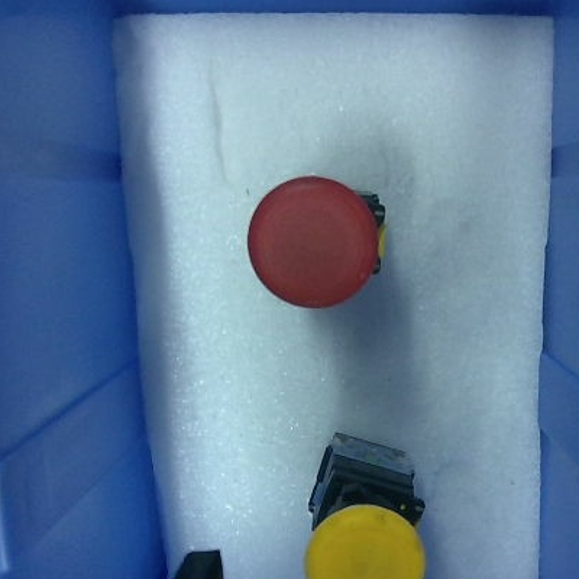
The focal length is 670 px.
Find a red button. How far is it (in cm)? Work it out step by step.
Location: (311, 229)
Endpoints: (248, 241), (377, 241)
Size in the image = 377 - 248 = 129 px
Real size ≈ 3.7 cm
Distance = focal length × real size / size in the image = 670 × 3.7 / 129 = 19.2 cm
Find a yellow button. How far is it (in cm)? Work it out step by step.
Location: (365, 555)
Endpoints: (306, 563), (424, 563)
Size in the image = 424 - 306 = 118 px
Real size ≈ 3.7 cm
Distance = focal length × real size / size in the image = 670 × 3.7 / 118 = 21.0 cm
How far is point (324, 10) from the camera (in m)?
0.256
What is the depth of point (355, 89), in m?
0.261
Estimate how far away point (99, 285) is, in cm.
24.4
